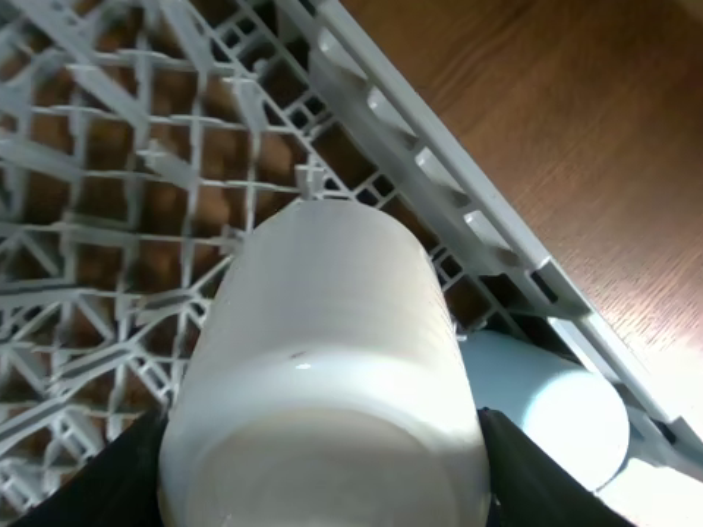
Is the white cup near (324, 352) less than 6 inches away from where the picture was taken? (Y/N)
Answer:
Y.
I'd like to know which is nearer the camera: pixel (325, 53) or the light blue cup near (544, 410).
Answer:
The light blue cup near (544, 410).
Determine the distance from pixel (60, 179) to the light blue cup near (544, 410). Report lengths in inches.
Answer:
Approx. 12.1 inches.
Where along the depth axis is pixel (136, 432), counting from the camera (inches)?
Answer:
Approx. 3.0 inches.
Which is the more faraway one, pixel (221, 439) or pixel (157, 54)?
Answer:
Pixel (157, 54).
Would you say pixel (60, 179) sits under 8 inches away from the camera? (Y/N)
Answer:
N.
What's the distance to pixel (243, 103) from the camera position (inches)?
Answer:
Approx. 11.8 inches.
